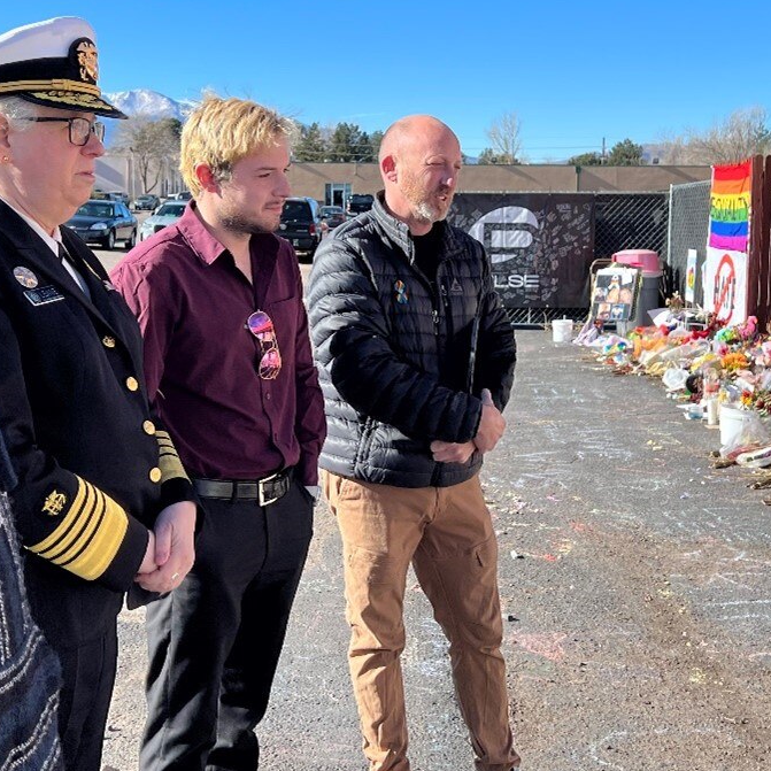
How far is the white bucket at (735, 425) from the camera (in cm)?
753.5
